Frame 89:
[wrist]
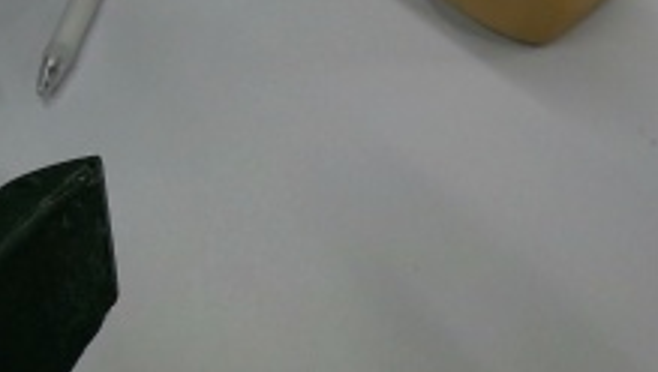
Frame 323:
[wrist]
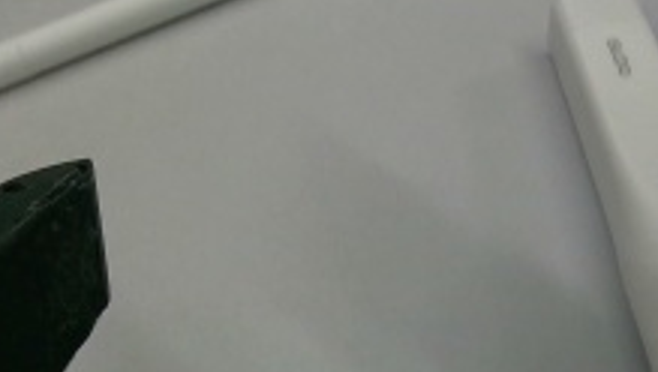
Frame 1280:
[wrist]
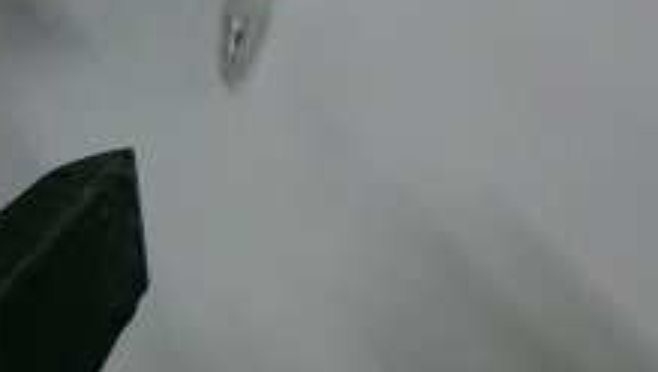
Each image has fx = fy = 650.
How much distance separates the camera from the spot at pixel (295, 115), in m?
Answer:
0.167 m.
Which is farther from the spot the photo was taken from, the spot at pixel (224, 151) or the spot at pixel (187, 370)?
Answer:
The spot at pixel (224, 151).
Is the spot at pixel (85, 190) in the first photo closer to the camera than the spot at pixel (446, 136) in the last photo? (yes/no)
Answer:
Yes.
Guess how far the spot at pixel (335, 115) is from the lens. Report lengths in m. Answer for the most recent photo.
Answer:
0.165 m.
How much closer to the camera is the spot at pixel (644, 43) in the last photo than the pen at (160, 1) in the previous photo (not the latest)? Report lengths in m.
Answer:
0.038 m.
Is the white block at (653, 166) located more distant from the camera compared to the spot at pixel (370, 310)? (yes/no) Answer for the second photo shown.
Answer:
No.
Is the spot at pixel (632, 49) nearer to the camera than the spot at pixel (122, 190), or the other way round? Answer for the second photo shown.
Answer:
The spot at pixel (632, 49).
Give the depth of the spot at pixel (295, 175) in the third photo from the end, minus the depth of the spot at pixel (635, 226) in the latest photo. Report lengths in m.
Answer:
0.088 m.
